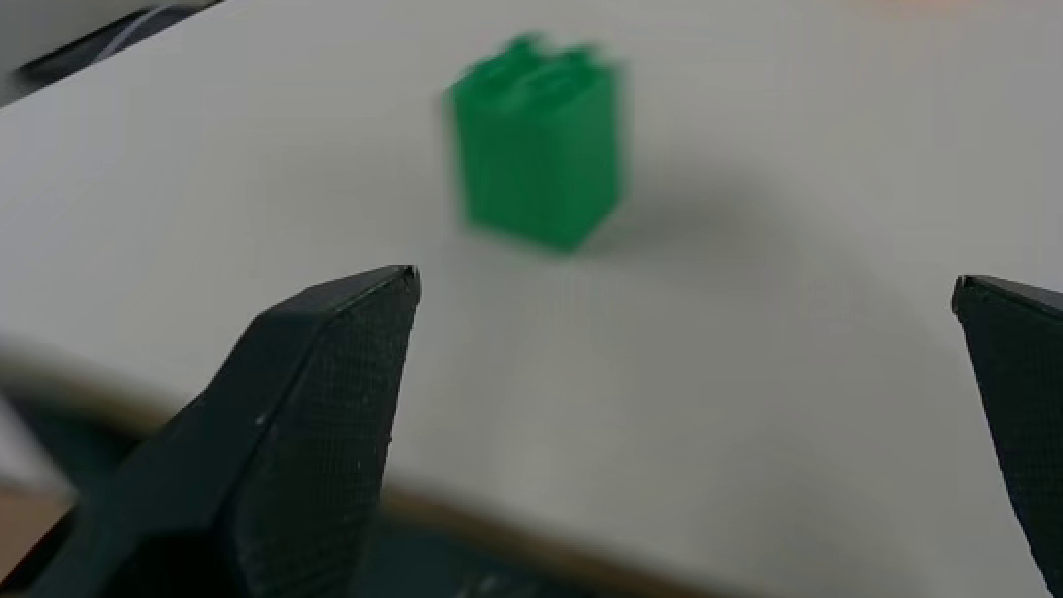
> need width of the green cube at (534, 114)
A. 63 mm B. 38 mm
B
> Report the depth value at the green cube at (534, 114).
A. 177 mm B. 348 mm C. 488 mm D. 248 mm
A
